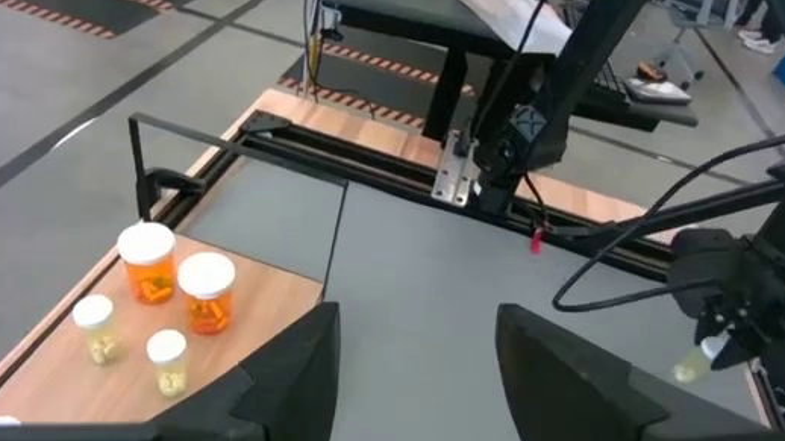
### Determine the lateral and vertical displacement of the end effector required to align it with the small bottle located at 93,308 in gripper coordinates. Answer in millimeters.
Left 225 millimeters, down 120 millimeters

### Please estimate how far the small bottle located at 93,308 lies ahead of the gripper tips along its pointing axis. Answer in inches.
9.1 inches

